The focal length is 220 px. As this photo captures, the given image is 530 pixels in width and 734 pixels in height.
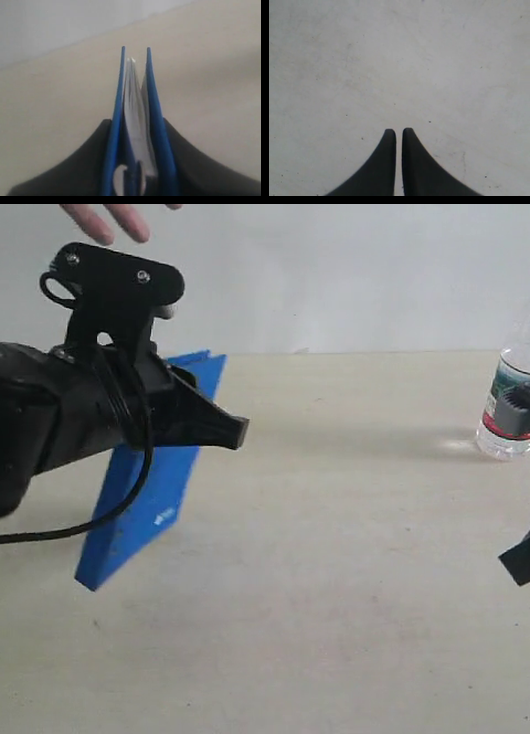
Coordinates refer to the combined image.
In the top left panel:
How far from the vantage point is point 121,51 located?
44.6cm

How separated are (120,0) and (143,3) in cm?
5.4

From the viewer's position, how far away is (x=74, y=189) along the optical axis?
56mm

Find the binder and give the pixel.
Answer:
(154,100)

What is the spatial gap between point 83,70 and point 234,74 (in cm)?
28.5

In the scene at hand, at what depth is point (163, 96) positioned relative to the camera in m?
0.374

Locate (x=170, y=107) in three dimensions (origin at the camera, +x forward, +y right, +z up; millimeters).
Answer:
(359, 66, -16)

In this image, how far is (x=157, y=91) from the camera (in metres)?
0.383

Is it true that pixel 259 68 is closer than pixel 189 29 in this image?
Yes

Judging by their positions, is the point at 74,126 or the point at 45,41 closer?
the point at 74,126

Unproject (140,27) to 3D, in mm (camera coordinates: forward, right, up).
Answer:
(495, 22, 162)

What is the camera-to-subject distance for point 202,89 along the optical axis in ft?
1.212

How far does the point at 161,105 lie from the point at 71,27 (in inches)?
10.02

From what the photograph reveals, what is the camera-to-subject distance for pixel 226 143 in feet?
1.011

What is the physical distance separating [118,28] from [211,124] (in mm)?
296

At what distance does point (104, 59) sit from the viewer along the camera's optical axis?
453 mm

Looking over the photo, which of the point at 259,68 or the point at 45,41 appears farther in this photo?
the point at 45,41

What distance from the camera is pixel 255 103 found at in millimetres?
337
